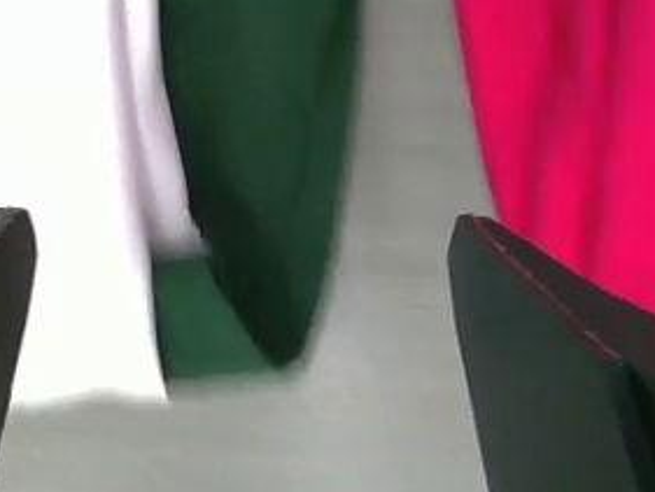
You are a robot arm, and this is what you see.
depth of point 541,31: 24.1 centimeters
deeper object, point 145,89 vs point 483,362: Point 145,89
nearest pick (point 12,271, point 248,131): Point 12,271
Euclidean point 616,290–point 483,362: 11.7 centimeters
